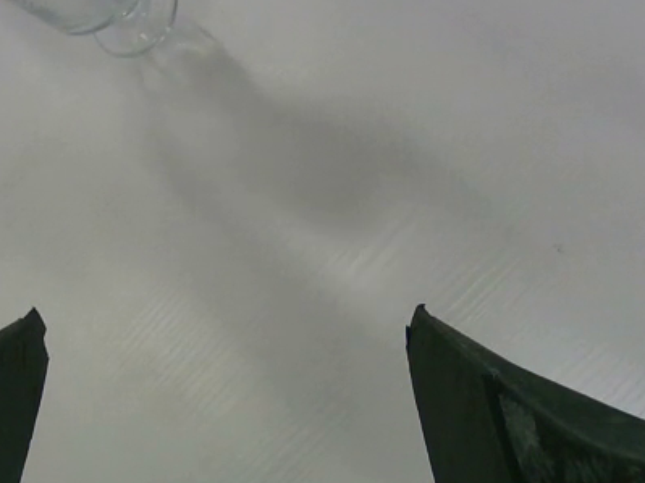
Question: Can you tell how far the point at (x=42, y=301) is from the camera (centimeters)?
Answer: 36.9 cm

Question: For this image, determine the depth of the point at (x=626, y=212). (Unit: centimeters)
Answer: 32.2 cm

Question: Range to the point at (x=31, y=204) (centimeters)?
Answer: 38.4 cm

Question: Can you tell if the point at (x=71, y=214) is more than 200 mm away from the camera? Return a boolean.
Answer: True

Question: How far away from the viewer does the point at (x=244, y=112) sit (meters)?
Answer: 0.370 m

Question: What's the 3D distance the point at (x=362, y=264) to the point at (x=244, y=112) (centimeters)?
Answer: 11.4 cm

